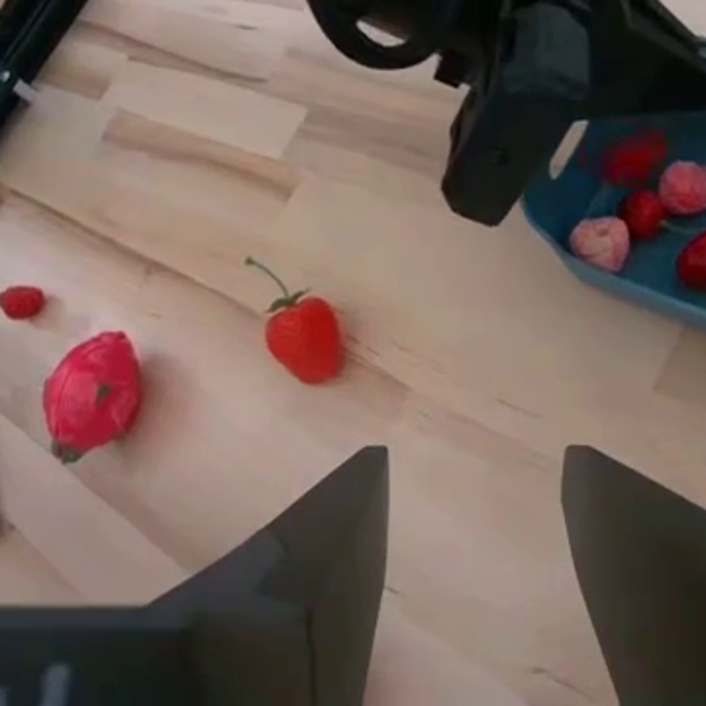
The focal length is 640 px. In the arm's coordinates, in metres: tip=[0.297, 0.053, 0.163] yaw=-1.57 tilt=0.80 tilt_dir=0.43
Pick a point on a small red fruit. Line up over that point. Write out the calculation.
Small red fruit: at (301, 330)
Going straight down, the gripper lands at: (618, 536)
Error right in the image ~ -0.139 m
Error up in the image ~ 0.101 m
Image right, in the arm's axes = (cos(yaw), sin(yaw)) = (cos(-1.57), sin(-1.57)) = (0.001, -1.000)
Image up, in the arm's axes = (-sin(yaw), cos(yaw)) = (1.000, 0.001)
Move = error right * image right + error up * image up = -0.139 * (0.001, -1.000) + 0.101 * (1.000, 0.001) = (0.101, 0.139) m
Goal = tip + move = (0.297, 0.053) + (0.101, 0.139) = (0.398, 0.192) m
Distance to move = sqrt(0.101**2 + 0.139**2) = 0.172 m
Already lined up (within 0.02 m)? 0.172 >= 0.02, so no
